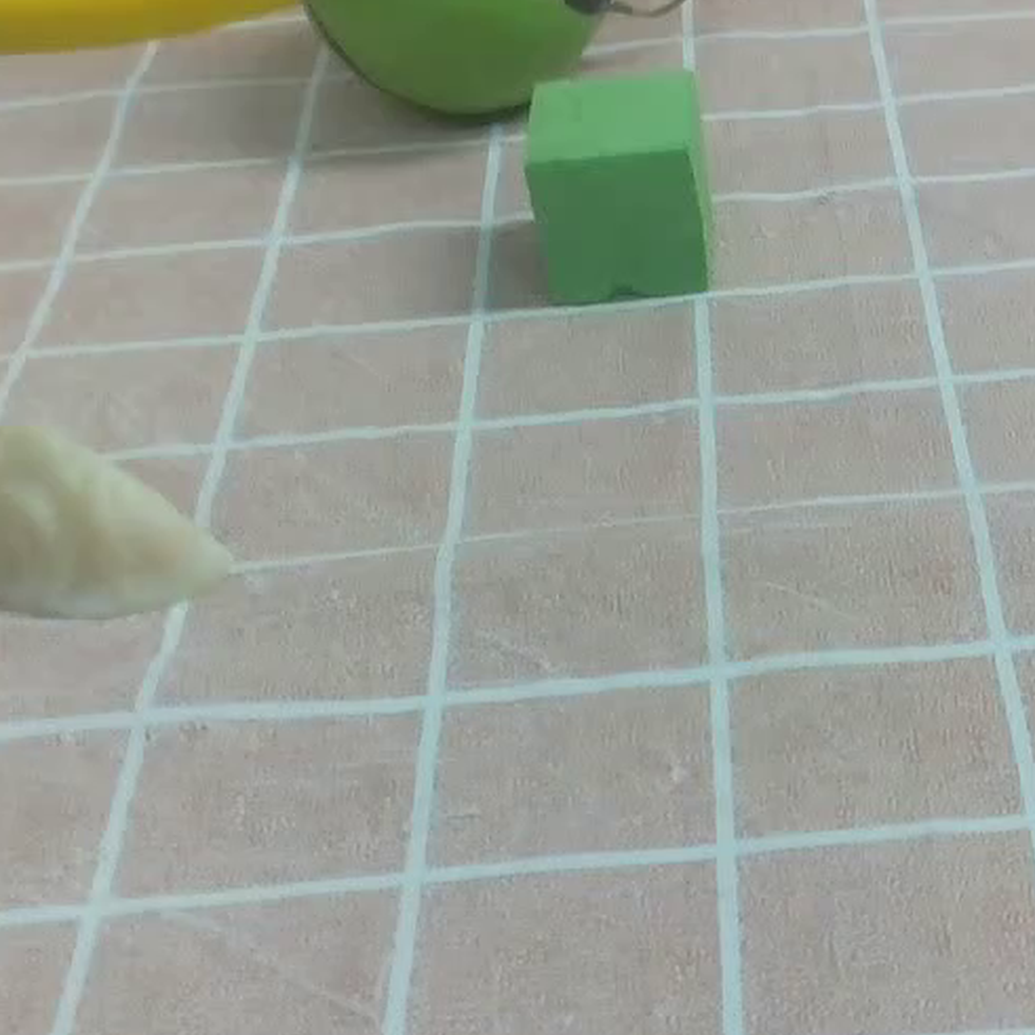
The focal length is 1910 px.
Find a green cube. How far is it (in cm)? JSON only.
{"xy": [614, 125], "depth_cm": 39.2}
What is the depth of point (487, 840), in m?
0.296
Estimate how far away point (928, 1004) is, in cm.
26.8
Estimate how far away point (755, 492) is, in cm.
35.5
